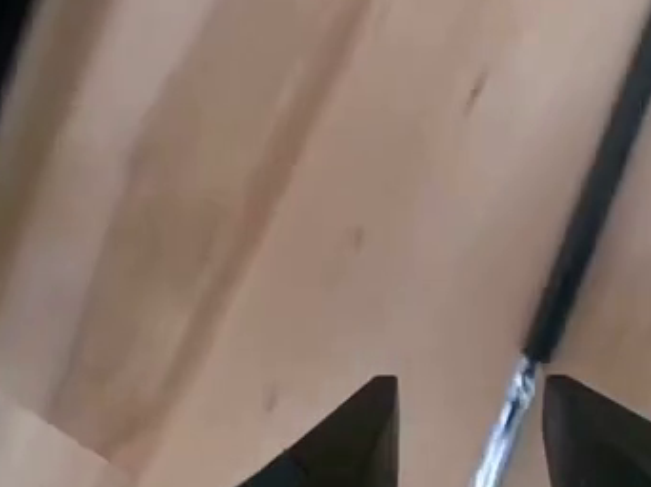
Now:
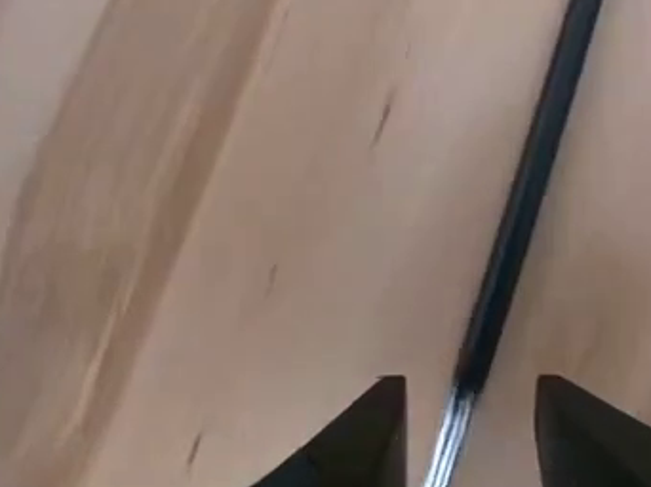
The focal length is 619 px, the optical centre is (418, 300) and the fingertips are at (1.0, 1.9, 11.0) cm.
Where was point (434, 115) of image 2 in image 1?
[520, 100]
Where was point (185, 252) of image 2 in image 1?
[278, 216]
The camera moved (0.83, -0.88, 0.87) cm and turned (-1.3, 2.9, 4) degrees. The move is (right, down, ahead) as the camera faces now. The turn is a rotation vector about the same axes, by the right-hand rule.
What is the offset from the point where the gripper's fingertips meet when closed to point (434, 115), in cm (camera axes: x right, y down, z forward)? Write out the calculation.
Match in image 1: (520, 100)
Lens distortion: small
With the camera's turn undone = (520, 100) rotated by (1.3, -2.9, -4) degrees = (474, 80)
Parallax in x = 474 − 434 = 40 px
Pixels from centre = 474 − 418 = 56 px
Depth = (focal length × move right − pixels from centre × move ahead) / parallax = (619 × 0.83 − 56 × 0.87) / 40 = (513.77 − 48.72) / 40 = 465.05 / 40 = 11.6 cm
Right of the camera = (x − centre x) × depth / focal length = (434 − 418) × 11.6 / 619 = 0.3 cm
Down from the camera = (y − centre y) × depth / focal length = (115 − 300) × 11.6 / 619 = -3.5 cm
From the fingertips = (right, down, depth) − fingertips = (0.3, -3.5, 11.6) − (1.0, 1.9, 11.0) = (-0.7, -5.4, 0.6) cm
If I closed now, would that point be between the fingertips? no
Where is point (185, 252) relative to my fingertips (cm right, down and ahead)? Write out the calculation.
Match in image 1: (278, 216)
Lens distortion: small
With the camera's turn undone = (278, 216) rotated by (1.3, -2.9, -4) degrees = (238, 212)
Parallax in x = 238 − 185 = 53 px
Pixels from centre = 238 − 418 = -180 px
Depth = (focal length × move right − pixels from centre × move ahead) / parallax = (619 × 0.83 − (-180) × 0.87) / 53 = (513.77 − (-156.6)) / 53 = 670.37 / 53 = 12.6 cm
Right of the camera = (x − centre x) × depth / focal length = (185 − 418) × 12.6 / 619 = -4.7 cm
Down from the camera = (y − centre y) × depth / focal length = (252 − 300) × 12.6 / 619 = -1.0 cm
From the fingertips = (right, down, depth) − fingertips = (-4.7, -1.0, 12.6) − (1.0, 1.9, 11.0) = (-5.7, -2.9, 1.6) cm
If I closed now, would that point be between the fingertips? no
